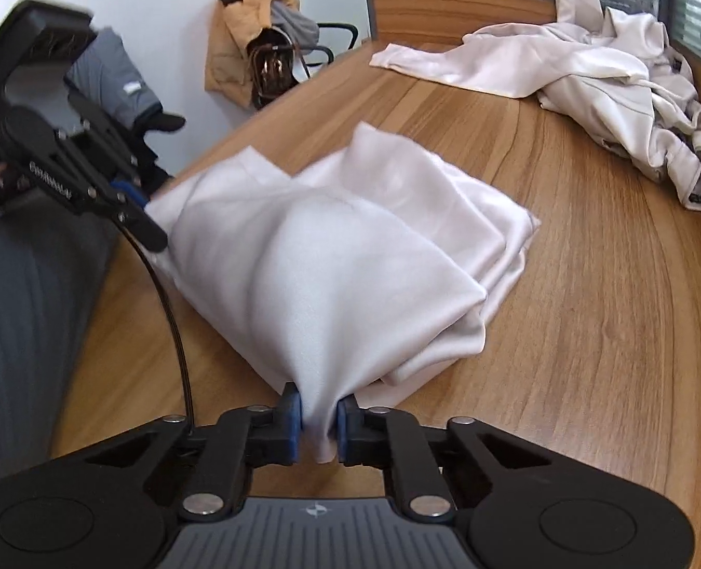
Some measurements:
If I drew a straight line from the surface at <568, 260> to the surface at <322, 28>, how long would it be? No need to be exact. 2.1 meters.
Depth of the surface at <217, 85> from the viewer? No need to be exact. 1.6 meters.
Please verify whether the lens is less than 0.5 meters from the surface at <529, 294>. Yes.
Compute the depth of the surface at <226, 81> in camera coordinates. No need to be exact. 1.6 meters.
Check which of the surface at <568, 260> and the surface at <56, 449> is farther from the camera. The surface at <568, 260>.
